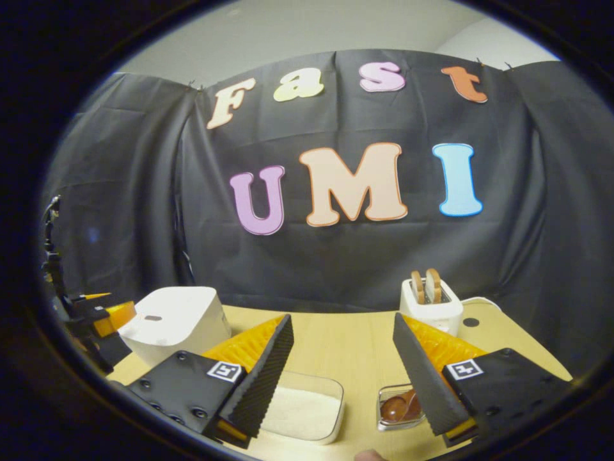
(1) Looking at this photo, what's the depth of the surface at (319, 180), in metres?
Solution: I'd estimate 0.730 metres.
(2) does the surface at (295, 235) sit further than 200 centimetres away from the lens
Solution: No.
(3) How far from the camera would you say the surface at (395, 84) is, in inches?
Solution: 24.2 inches from the camera.
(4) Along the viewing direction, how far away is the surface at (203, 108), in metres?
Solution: Around 0.832 metres.
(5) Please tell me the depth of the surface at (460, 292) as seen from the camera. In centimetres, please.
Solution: Depth: 58.3 centimetres.
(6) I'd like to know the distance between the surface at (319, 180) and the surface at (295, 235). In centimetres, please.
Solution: ~25.0 centimetres
